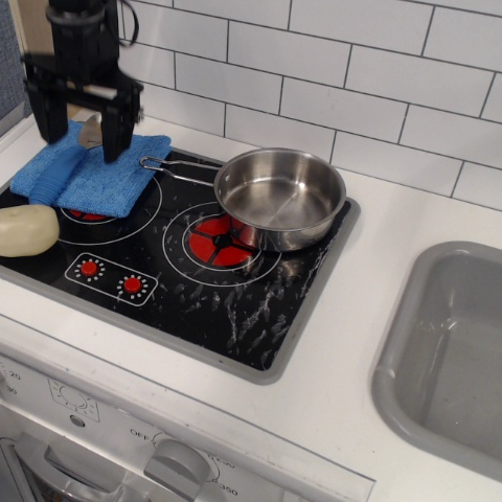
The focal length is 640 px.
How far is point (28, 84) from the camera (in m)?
0.481
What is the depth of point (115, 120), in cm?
46.0
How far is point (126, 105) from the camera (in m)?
0.463
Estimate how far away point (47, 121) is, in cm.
49.8
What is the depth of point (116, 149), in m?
0.480
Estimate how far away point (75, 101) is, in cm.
48.0
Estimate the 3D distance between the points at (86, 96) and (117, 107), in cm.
3.2
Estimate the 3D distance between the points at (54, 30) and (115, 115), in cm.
7.0
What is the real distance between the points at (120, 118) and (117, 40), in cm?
6.2
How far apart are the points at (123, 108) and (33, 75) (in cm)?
7.9
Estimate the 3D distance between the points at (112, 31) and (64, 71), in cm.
4.6
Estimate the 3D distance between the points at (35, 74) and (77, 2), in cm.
8.2
